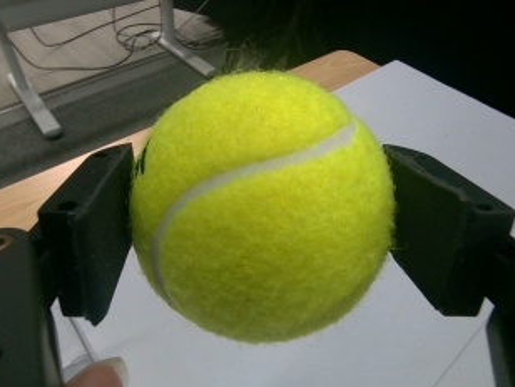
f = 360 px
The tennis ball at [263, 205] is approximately 2.6 in in width.
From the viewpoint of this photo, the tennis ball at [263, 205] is 3.0 in away.
